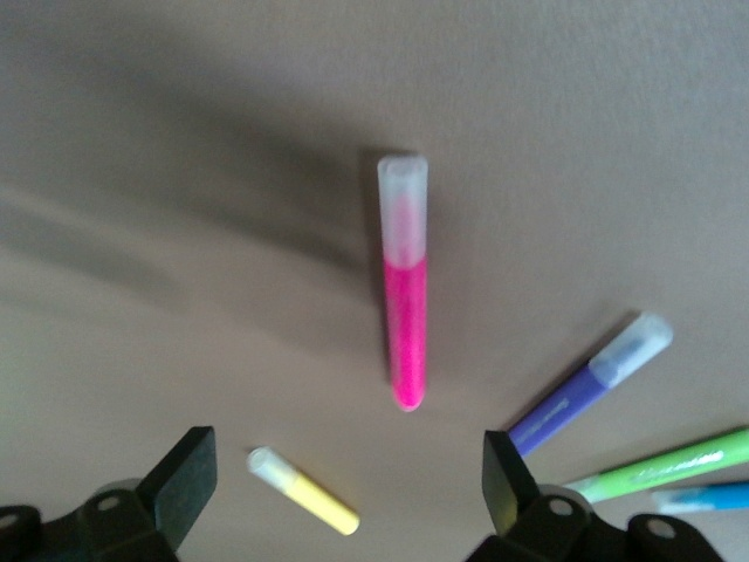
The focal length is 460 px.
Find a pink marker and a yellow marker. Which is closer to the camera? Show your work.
Pink marker: pixel (402, 175), depth ≈ 14.2 cm
Yellow marker: pixel (266, 463), depth ≈ 28.2 cm
Depths: 14.2 < 28.2
Answer: pink marker
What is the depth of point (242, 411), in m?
0.253
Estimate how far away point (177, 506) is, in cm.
12.3
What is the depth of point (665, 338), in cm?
19.1
